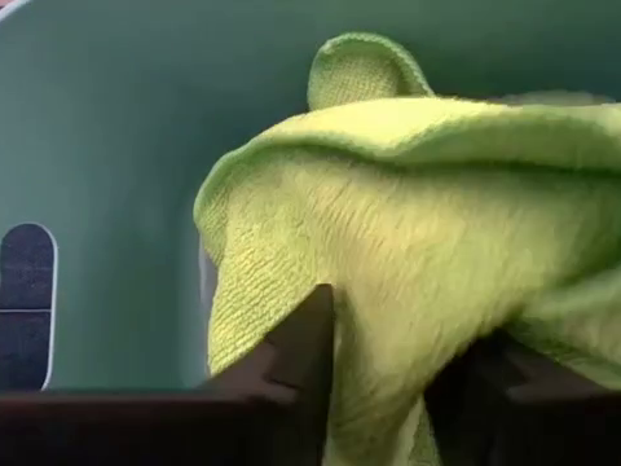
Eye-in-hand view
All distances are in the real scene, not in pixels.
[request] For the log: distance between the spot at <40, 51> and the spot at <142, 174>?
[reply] Around 63 millimeters.
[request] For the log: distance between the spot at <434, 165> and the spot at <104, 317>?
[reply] Around 148 millimeters.
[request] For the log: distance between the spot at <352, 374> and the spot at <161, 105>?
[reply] Around 134 millimeters.
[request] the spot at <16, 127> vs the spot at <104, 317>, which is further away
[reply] The spot at <104, 317> sits farther back.
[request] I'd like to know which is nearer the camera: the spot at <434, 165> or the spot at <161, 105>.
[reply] I'd say the spot at <434, 165>.
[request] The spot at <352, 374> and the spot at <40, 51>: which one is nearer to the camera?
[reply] It looks like the spot at <352, 374> is nearer.
